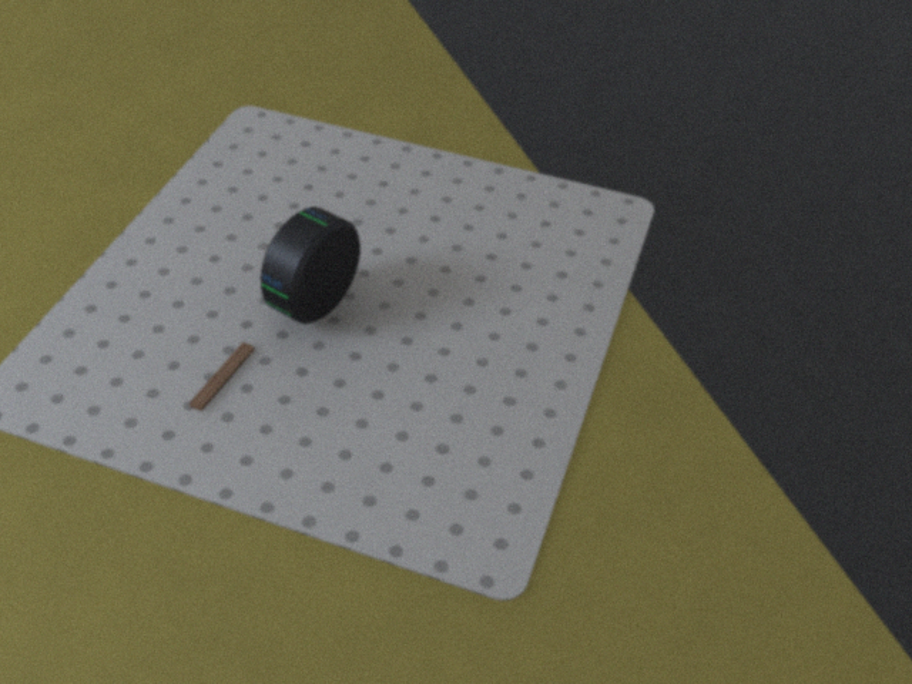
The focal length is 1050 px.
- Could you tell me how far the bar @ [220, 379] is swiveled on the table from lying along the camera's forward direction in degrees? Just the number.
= 21
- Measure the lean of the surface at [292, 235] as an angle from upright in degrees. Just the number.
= 67
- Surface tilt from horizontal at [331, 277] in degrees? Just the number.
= 90
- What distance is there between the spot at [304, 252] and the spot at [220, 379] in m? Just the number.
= 0.110
